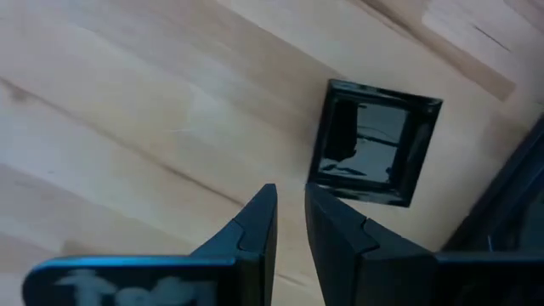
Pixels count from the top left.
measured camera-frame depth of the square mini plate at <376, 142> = 15 cm
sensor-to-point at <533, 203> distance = 15 cm
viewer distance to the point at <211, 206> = 17 cm
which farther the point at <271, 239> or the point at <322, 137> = the point at <322, 137>
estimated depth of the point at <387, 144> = 15 cm
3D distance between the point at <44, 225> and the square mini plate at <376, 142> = 20 cm
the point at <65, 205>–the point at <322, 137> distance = 16 cm
